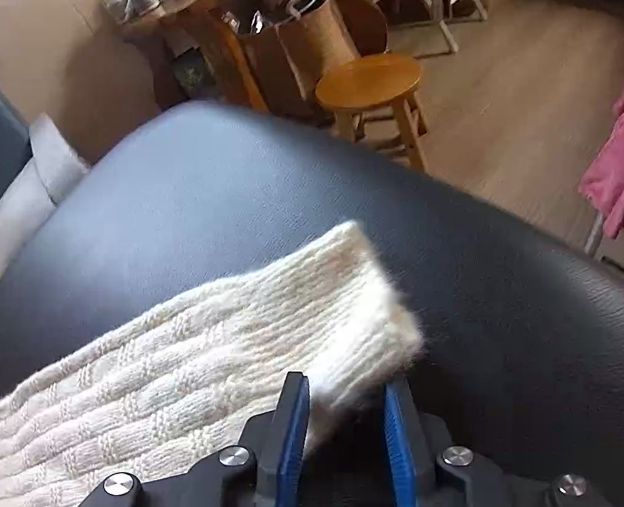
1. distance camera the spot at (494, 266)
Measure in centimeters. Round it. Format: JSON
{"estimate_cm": 14}
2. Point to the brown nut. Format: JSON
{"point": null}
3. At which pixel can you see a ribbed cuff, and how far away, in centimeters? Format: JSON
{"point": [354, 291], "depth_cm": 15}
